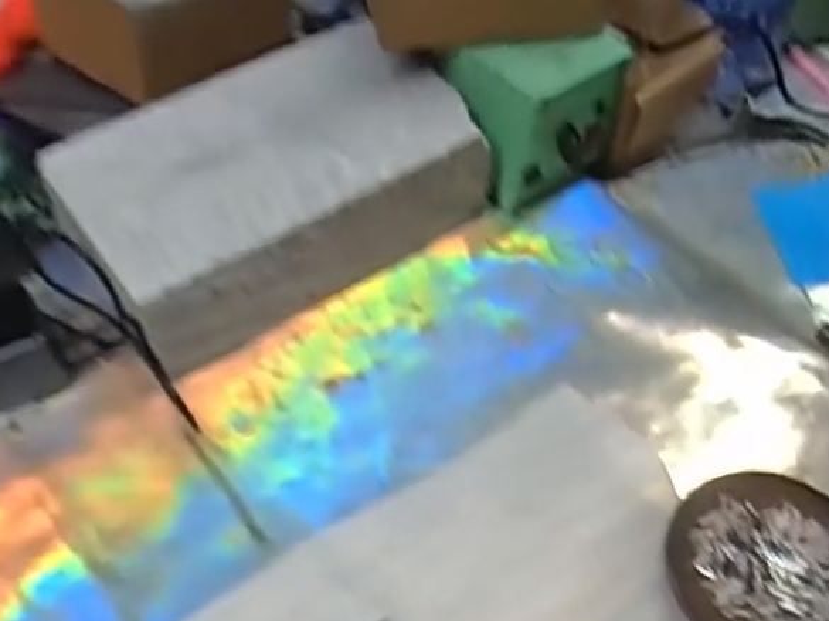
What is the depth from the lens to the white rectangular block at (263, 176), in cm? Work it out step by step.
Edge pixels: (107, 271), (454, 89)
Real size across the line of sight: about 25.6 cm
Size in pixels = sqrt((454 - 107)^2 + (271 - 89)^2) = 392 px
Focal length: about 900 px
Depth = focal length * real size / size in pixels = 900 * 25.6 / 392 = 58.8 cm
